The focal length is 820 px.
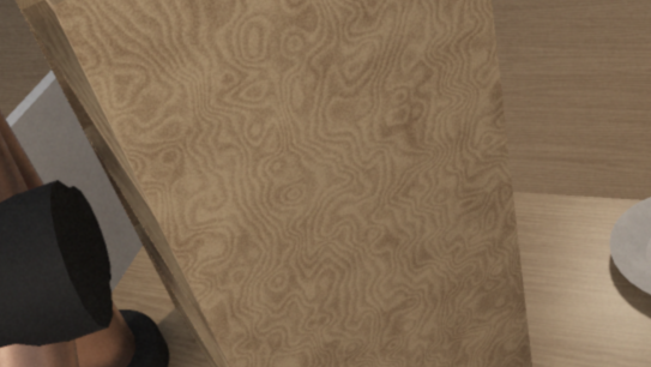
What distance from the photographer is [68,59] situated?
625 mm

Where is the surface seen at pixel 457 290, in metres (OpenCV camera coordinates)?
(0.097, 0.080, 0.619)

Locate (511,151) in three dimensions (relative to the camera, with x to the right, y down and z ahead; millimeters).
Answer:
(496, -85, 2246)

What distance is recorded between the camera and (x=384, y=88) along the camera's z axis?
1.599ft

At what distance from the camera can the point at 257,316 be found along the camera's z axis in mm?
528

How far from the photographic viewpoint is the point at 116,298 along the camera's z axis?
1.03 m

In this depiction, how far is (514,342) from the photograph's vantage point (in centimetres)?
69.3

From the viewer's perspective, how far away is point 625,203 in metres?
0.96

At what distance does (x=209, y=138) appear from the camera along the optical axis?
17.43 inches

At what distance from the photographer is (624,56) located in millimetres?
2444

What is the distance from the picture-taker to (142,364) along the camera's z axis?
88.9 centimetres
